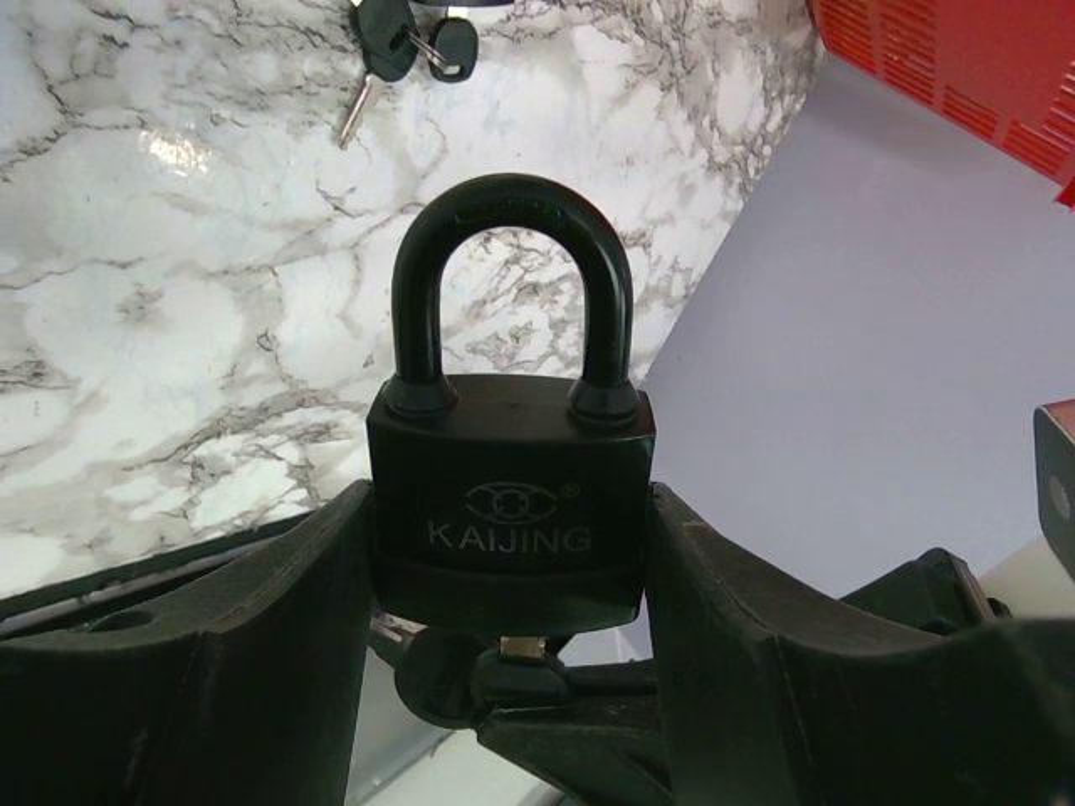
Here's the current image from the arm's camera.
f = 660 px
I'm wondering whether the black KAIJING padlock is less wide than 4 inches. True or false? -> true
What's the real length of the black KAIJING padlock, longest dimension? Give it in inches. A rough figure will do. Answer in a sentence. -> I'd say 3 inches.
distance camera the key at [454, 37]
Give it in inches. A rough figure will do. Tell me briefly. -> Looks like 10 inches.
